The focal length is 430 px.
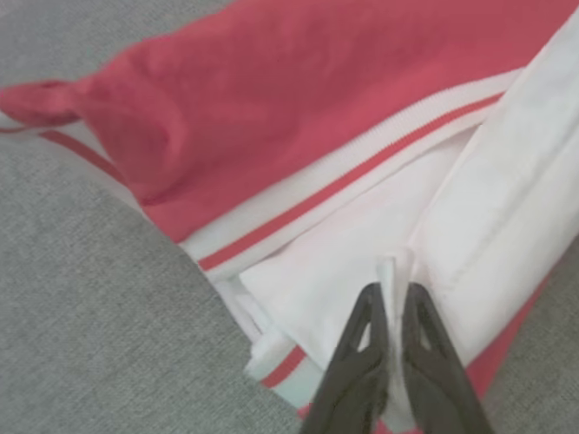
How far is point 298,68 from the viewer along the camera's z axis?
0.139 m

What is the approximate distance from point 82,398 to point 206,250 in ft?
0.206

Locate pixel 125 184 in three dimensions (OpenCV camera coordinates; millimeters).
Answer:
(-45, -9, 134)

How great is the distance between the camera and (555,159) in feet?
0.333

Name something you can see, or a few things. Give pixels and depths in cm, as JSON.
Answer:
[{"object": "garment", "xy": [323, 78], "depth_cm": 14.1}]

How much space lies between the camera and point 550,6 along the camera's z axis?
0.141 metres

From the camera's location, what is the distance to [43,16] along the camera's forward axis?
253mm

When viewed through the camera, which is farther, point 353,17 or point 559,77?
point 353,17

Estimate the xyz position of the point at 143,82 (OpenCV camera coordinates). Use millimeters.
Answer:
(-38, -36, 131)

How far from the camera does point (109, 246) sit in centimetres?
16.6

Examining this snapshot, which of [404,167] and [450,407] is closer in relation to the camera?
[450,407]

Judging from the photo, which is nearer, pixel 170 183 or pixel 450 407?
pixel 450 407

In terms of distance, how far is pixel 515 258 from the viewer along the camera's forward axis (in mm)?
99

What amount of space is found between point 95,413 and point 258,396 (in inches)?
2.02

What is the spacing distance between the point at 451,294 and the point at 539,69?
7.0cm

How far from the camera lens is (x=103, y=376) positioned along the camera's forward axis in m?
0.146

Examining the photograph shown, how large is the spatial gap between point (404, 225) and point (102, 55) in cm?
16.5

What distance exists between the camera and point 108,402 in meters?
0.142
